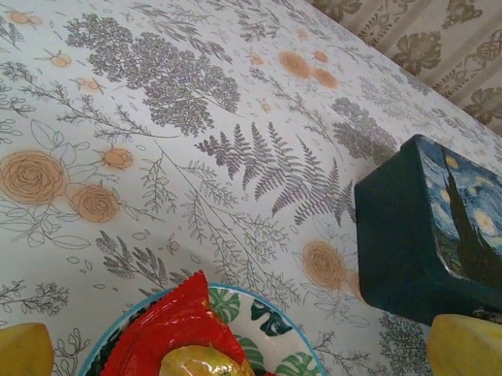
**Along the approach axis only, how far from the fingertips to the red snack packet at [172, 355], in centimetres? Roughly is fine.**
6

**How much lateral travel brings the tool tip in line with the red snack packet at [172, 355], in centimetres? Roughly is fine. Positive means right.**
-3

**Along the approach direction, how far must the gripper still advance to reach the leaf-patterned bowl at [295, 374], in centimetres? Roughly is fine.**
7

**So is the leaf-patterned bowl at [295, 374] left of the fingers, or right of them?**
right

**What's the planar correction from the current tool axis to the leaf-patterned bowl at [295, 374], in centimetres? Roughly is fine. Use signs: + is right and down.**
(3, 9)

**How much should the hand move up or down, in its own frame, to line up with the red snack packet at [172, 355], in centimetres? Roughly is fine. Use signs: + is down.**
7

